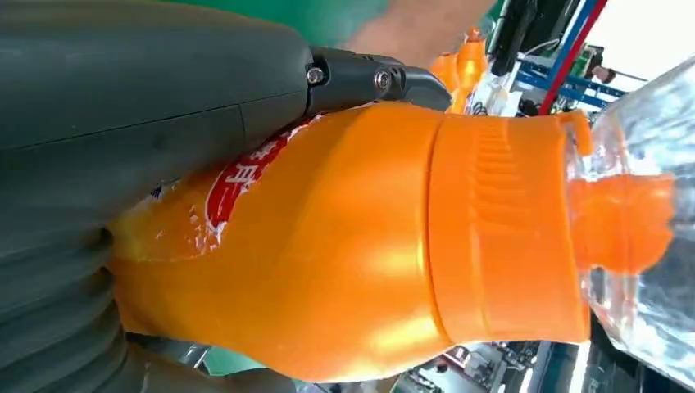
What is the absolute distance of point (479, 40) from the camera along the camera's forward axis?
516mm

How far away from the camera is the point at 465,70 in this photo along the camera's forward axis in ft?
1.695

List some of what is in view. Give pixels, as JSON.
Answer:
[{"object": "bottle", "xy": [370, 246]}]

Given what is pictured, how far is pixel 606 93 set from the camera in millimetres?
2350
